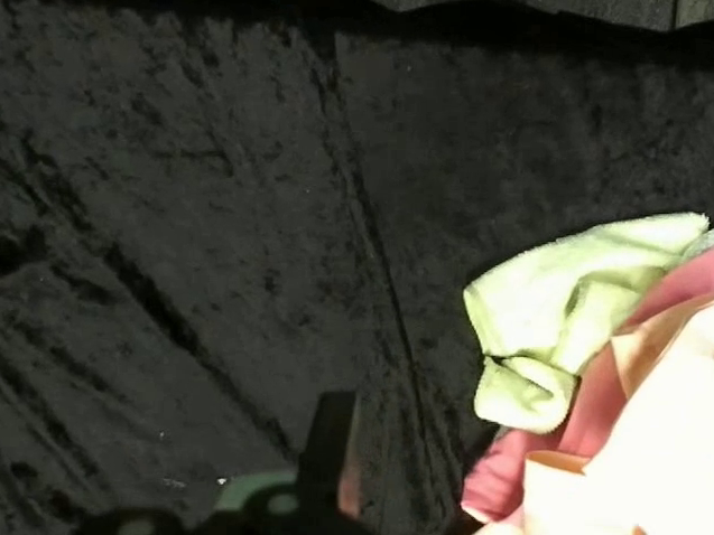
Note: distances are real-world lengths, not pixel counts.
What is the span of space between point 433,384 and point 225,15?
243 mm

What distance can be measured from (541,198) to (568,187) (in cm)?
1.6

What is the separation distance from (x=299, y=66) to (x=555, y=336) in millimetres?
202

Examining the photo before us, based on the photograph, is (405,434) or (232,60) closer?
(232,60)

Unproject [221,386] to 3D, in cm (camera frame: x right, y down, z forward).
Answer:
(-8.2, 7.4, 51.0)

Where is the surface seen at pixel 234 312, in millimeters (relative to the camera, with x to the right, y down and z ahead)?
(-71, 27, 492)

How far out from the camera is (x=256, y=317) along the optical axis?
1.619ft

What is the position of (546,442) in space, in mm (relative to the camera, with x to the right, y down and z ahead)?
(110, 102, 465)

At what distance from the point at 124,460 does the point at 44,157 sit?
0.194 metres

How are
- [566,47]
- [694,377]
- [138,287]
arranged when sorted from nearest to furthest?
[694,377] → [566,47] → [138,287]

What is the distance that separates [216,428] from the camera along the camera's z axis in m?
0.520

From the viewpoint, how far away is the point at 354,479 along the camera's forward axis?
13.9cm

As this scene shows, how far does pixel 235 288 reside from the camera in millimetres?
487

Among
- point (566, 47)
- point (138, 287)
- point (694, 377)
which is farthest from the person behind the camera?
point (138, 287)

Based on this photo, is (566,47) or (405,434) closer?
(566,47)

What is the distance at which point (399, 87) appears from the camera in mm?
444

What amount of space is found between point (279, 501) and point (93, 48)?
1.234ft

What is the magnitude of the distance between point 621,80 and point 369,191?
0.493 feet

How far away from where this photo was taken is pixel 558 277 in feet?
1.485

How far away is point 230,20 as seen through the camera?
433 mm

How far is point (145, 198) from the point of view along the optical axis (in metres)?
0.468

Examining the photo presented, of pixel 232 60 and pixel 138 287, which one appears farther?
pixel 138 287

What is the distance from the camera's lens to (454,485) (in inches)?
21.02
